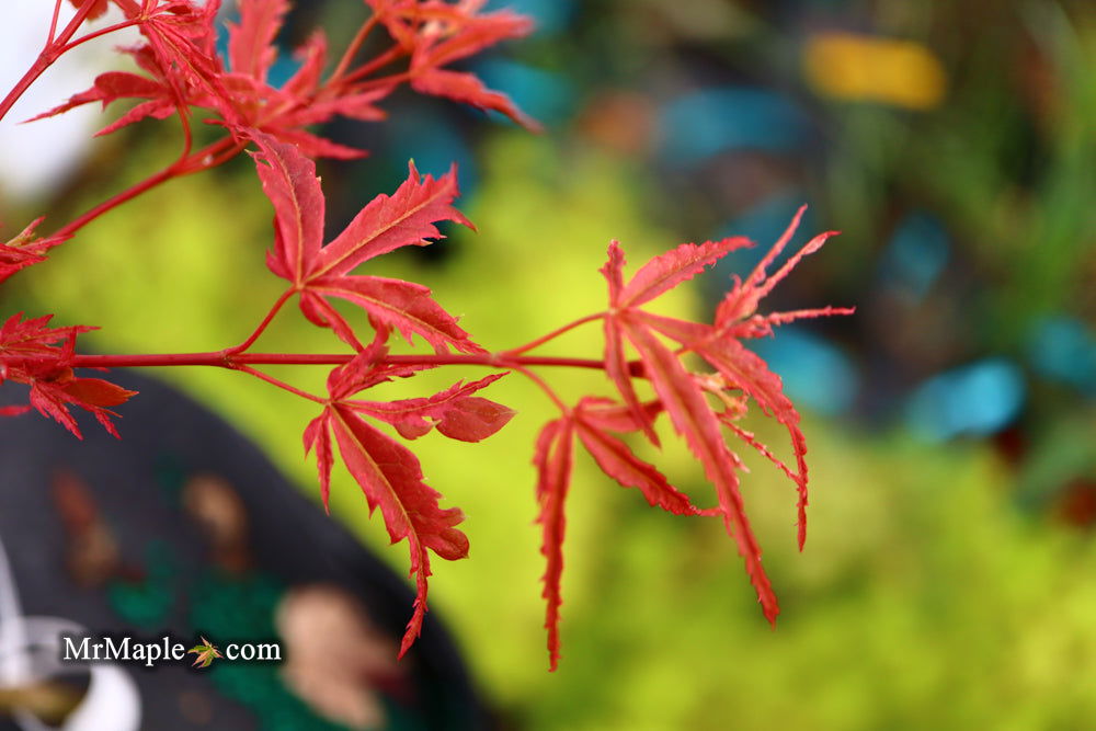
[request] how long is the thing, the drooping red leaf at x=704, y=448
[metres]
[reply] 0.052
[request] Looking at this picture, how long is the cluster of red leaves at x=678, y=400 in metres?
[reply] 0.088
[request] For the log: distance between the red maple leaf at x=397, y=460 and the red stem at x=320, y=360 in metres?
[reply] 0.022
